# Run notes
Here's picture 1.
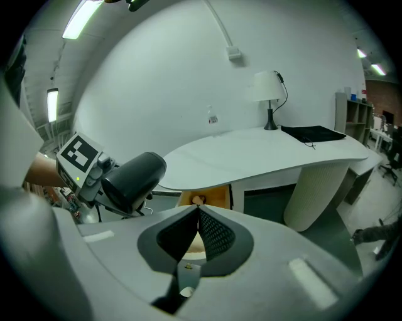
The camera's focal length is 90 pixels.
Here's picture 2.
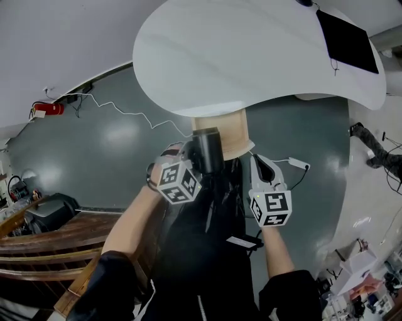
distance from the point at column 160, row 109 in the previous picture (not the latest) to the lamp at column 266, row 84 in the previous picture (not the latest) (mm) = 808
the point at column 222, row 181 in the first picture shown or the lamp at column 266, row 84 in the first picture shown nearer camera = point at column 222, row 181 in the first picture shown
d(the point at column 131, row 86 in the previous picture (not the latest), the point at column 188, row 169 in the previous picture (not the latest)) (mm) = 1045
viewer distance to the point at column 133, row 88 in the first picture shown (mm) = 691
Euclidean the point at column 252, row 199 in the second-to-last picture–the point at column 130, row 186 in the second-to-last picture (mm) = 1157
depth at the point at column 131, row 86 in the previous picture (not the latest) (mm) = 683
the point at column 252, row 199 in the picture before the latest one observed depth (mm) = 943
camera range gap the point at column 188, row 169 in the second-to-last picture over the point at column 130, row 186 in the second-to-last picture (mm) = 261
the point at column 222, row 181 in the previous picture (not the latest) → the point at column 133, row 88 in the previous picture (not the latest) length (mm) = 1143
